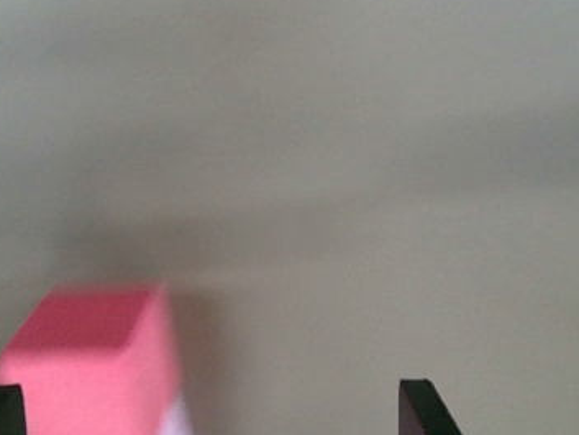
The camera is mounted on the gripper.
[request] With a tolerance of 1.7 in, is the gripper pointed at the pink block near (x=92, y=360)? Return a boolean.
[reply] false
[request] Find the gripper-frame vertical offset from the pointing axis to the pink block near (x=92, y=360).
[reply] 1.3 in down
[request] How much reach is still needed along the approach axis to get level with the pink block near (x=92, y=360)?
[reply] 3.7 in
